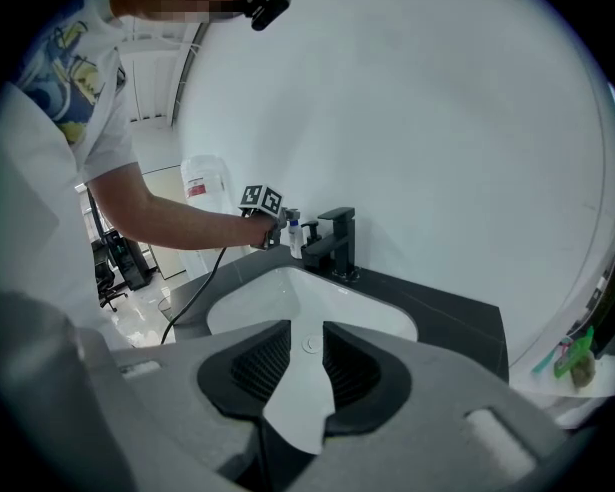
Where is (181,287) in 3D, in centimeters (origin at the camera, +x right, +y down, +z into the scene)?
(-42.1, 13.9, 40.8)

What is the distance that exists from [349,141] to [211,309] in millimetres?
538

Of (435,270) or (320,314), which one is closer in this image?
(435,270)

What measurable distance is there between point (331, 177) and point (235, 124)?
0.626 metres

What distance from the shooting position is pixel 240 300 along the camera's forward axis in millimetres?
386

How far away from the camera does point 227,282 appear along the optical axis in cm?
42.8

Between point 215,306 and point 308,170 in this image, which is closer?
point 215,306

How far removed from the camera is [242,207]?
332 mm

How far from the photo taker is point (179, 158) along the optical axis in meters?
1.921

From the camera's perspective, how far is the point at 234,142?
25.41 inches

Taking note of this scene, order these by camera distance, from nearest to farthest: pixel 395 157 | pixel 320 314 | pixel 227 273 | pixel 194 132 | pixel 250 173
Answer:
pixel 395 157 → pixel 320 314 → pixel 227 273 → pixel 250 173 → pixel 194 132

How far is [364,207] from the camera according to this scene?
1.188 ft

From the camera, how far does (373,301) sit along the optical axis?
1.018 ft

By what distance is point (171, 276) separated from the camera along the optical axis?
211.5cm

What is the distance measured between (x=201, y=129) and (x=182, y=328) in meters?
1.497

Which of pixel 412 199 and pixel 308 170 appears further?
pixel 308 170

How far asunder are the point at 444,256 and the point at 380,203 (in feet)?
0.618

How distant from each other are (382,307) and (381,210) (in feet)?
0.729

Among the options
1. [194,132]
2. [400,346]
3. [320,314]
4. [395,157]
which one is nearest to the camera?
[400,346]

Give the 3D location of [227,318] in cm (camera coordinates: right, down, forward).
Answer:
(-20.0, 18.2, 33.0)

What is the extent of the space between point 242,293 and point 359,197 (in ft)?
1.353

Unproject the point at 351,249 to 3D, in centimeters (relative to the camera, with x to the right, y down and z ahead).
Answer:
(11.1, 0.9, 37.2)

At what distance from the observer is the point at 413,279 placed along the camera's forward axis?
12.87 inches
